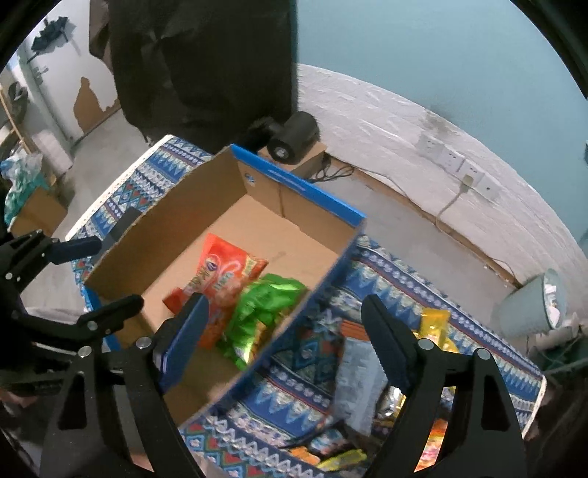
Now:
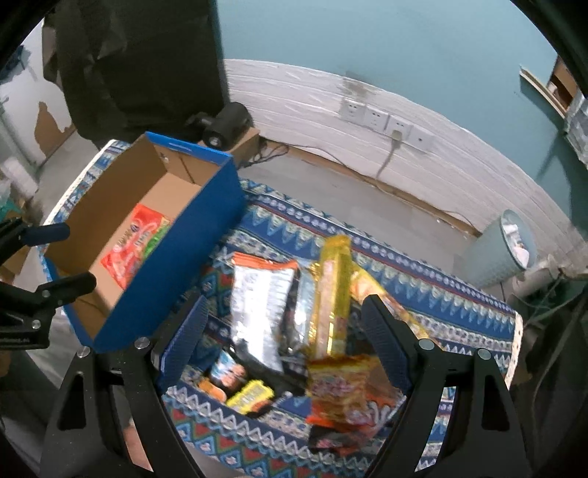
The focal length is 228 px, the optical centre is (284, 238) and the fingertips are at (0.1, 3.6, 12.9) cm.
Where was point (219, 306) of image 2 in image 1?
[317, 373]
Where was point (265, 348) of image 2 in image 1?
[365, 418]
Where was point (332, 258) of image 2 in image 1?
[434, 333]
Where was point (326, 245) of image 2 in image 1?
[425, 316]
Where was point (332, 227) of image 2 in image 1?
[431, 296]
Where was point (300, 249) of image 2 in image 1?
[399, 316]
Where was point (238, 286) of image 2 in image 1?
[348, 360]
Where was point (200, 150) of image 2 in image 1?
[317, 192]
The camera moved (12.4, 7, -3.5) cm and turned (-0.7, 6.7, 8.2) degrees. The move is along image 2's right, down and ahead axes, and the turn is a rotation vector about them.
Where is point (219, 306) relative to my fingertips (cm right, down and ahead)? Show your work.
In image 1: (317, 373)
Lens distortion: too large to triangulate
Depth ≈ 28.8 cm
Right of the camera ≈ -8.9 cm
Down from the camera ≈ 9.2 cm
Offset = (right, down, depth) − fingertips = (-8.9, 9.2, 28.8) − (0.1, 3.6, 12.9) = (-9.0, 5.6, 15.9) cm
Would closing now pinch that exact spot? no
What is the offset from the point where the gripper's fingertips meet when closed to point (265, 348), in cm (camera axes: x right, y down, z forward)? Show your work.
In image 1: (365, 418)
Lens distortion: too large to triangulate
Depth ≈ 24.0 cm
Right of the camera ≈ -2.2 cm
Down from the camera ≈ 12.7 cm
Offset = (right, down, depth) − fingertips = (-2.2, 12.7, 24.0) − (0.1, 3.6, 12.9) = (-2.3, 9.1, 11.1) cm
Would closing now pinch that exact spot? no
